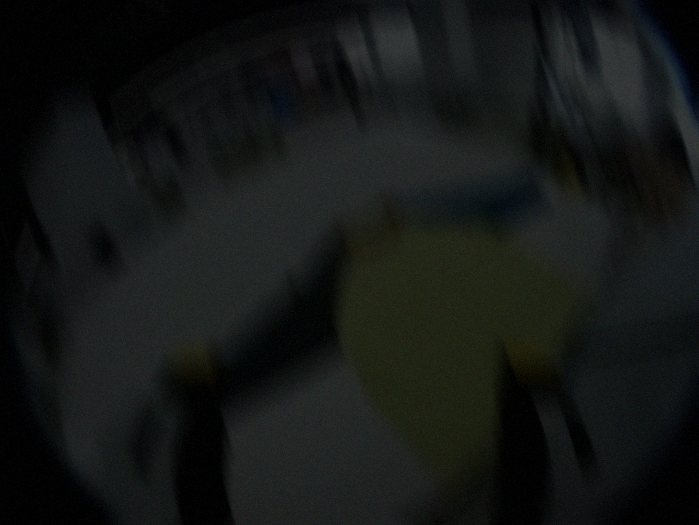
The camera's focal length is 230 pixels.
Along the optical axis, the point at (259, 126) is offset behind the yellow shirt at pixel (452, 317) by 162.4 centimetres.
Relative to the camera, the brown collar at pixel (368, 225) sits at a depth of 46.7 centimetres.
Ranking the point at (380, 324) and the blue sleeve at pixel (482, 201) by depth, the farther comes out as the blue sleeve at pixel (482, 201).
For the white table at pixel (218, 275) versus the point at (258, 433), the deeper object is the white table at pixel (218, 275).
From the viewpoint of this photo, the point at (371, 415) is 23.3 centimetres away.
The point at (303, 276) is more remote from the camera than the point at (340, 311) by 7.0 centimetres.
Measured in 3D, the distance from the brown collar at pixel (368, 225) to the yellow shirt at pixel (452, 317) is 25.0 centimetres.
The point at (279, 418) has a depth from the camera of 24.2 centimetres.
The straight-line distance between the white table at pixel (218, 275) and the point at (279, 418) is 35.7 centimetres.
